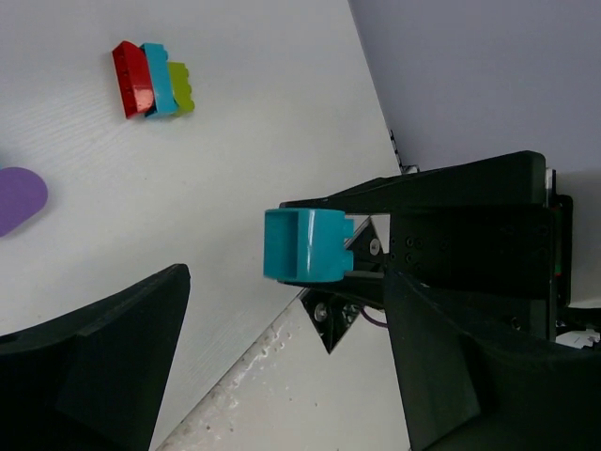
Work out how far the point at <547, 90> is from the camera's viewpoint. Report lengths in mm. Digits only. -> 529
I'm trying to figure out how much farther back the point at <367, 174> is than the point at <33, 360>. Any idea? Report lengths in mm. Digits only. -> 572
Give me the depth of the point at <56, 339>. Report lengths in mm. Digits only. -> 74
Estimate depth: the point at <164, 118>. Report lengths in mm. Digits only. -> 381
